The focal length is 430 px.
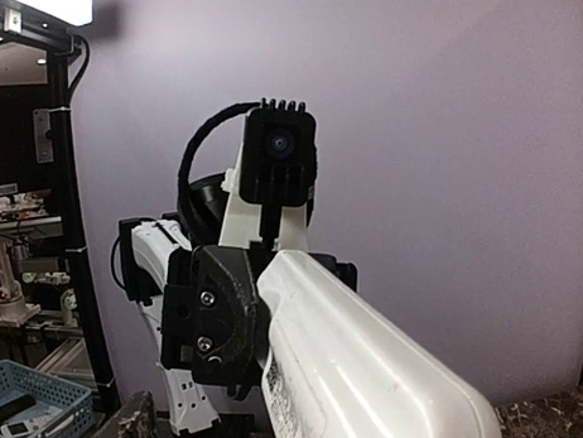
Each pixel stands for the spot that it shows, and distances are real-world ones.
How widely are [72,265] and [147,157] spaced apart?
0.248 metres

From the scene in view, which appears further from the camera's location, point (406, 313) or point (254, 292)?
point (406, 313)

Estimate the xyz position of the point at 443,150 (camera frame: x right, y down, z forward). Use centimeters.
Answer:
(25.5, -11.2, 68.8)

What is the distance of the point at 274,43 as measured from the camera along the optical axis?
2.152ft

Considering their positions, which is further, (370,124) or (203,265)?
(370,124)

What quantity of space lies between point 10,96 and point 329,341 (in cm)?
89.3

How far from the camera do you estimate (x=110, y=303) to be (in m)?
0.752

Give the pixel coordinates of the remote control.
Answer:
(20, 429)

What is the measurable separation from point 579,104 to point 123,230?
0.803 m

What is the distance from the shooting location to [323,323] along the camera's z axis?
9.9cm

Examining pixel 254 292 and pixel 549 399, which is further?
pixel 549 399

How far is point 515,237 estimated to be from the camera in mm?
716

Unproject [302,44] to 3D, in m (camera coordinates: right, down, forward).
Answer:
(0.018, -0.279, 0.656)

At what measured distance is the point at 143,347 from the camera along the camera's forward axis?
2.535 ft

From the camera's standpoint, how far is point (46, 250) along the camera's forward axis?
0.843 m

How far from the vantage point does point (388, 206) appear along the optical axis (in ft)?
2.316

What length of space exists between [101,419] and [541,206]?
80.0 centimetres

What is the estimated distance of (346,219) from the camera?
0.711m
